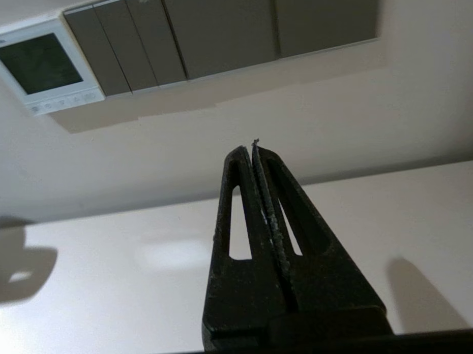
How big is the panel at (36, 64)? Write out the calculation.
Actual size ~ 8.7 cm
Opposite edges: (16, 25), (60, 109)
Apparent size = sqrt((60 - 16)**2 + (109 - 25)**2) = 95 px
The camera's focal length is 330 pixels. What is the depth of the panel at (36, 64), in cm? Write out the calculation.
Distance from the camera = focal length * actual size / apparent size = 330 * 8.7 / 95 = 30.2 cm
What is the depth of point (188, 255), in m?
0.399
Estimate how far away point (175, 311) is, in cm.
35.5
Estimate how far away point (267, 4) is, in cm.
26.0
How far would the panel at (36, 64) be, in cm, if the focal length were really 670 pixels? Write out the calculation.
Distance from the camera = focal length * actual size / apparent size = 670 * 8.7 / 95 = 61.4 cm
